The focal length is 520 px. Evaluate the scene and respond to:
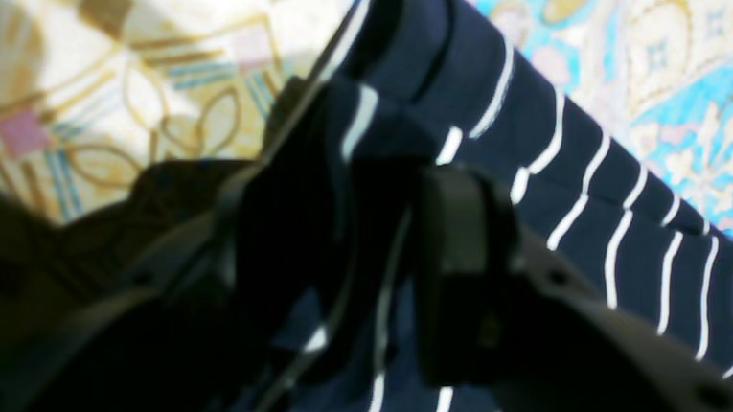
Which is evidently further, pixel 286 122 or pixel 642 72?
pixel 642 72

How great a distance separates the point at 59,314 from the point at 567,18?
164 mm

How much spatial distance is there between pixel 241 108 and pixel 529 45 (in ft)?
0.304

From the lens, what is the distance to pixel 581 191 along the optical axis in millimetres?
164

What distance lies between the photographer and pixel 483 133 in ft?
0.450

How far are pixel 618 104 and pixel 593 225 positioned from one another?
0.053m

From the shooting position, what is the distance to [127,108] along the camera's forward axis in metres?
0.109

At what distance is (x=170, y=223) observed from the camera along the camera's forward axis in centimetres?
12.0

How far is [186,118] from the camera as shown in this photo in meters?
0.116

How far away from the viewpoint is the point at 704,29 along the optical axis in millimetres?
209

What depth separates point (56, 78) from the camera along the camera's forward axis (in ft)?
0.332

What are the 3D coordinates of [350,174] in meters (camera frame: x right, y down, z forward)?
(-0.004, -0.007, 0.116)

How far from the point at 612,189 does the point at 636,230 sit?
0.072 ft

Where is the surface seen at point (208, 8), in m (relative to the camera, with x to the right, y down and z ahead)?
(-0.033, -0.041, 0.111)

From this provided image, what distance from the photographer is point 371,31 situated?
12.0 centimetres

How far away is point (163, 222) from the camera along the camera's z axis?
119 millimetres

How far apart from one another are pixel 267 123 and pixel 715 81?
204 millimetres

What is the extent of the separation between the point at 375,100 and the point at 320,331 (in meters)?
0.053

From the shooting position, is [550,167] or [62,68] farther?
[550,167]

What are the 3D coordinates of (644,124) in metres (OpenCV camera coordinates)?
(0.108, -0.032, 0.205)

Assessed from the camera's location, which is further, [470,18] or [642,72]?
[642,72]
